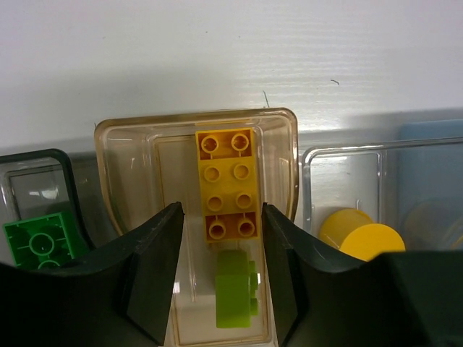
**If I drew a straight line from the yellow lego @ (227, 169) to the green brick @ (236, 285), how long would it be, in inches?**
2.5 inches

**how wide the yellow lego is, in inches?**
1.2 inches

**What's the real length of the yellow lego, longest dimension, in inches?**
2.4 inches

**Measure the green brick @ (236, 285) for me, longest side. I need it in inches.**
1.7 inches

